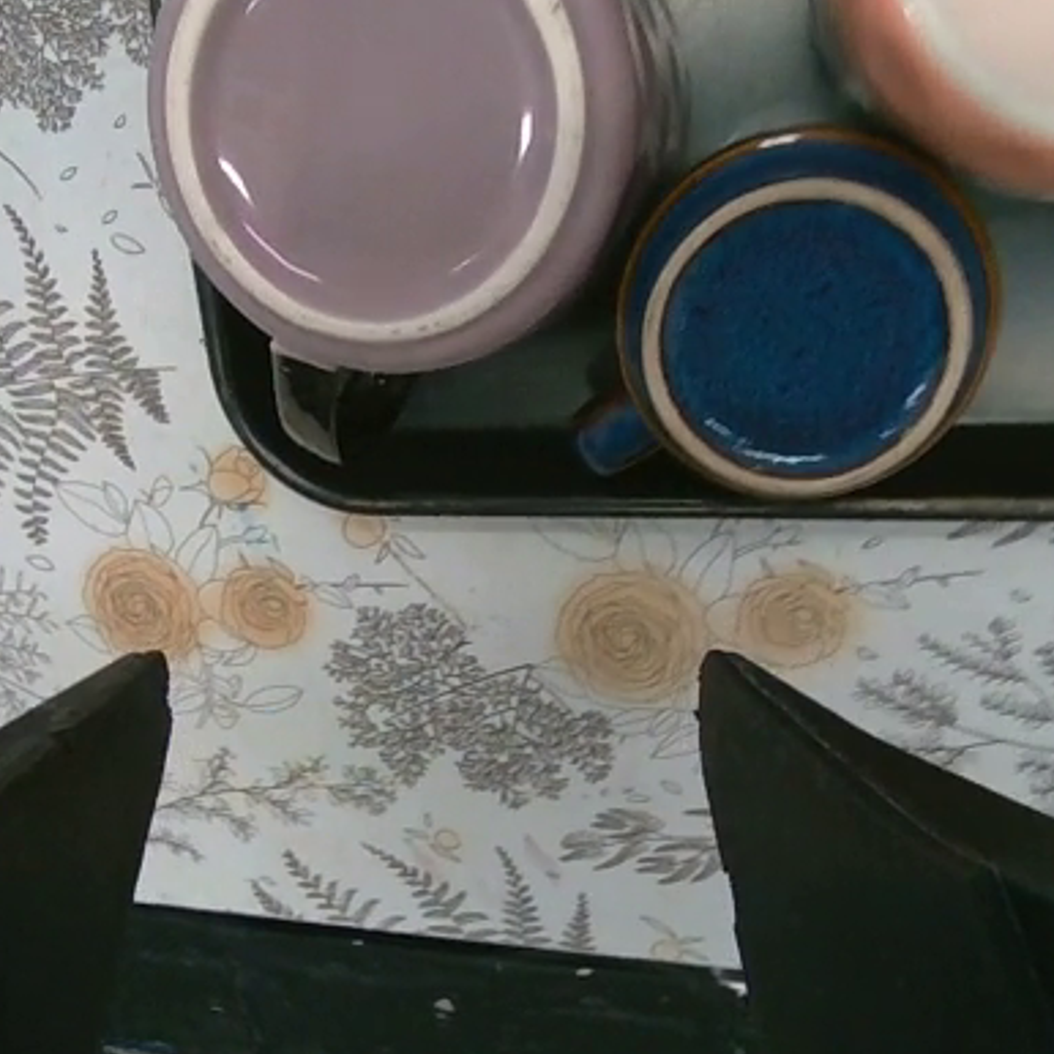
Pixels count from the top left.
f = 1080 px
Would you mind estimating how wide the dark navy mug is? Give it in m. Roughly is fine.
0.06
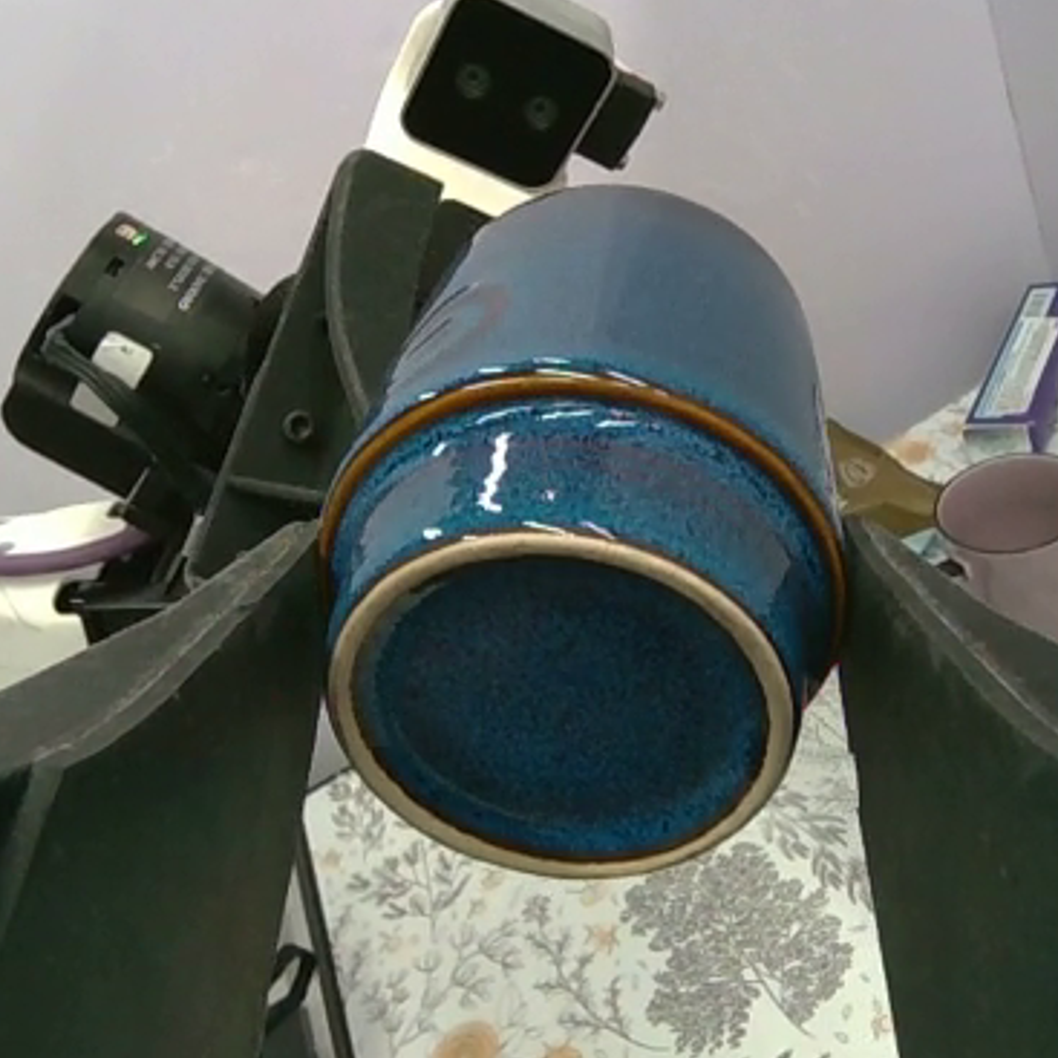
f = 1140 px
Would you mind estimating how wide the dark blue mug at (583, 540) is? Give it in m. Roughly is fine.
0.06
